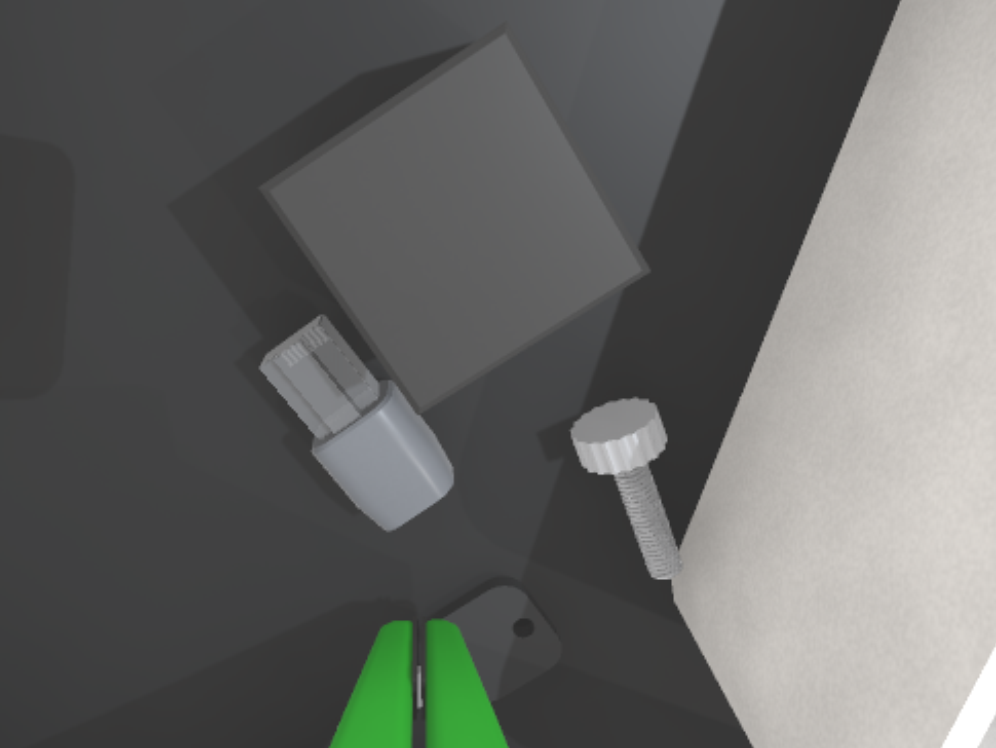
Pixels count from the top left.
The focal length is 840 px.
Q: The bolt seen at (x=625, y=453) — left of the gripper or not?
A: no
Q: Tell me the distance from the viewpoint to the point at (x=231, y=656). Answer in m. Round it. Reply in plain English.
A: The point at (x=231, y=656) has a depth from the camera of 0.15 m.
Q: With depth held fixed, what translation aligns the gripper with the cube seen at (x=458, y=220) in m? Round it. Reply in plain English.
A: Lining the jaws up with the cube seen at (x=458, y=220) requires a translation of 0.01 m right and 0.07 m up.
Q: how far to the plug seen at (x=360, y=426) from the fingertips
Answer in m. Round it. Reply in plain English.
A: The gap from the gripper tips to the plug seen at (x=360, y=426) is around 0.04 m.
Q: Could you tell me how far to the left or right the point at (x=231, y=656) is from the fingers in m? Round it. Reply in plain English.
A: Taken left-right from the claw, the point at (x=231, y=656) is located 0.03 m left.
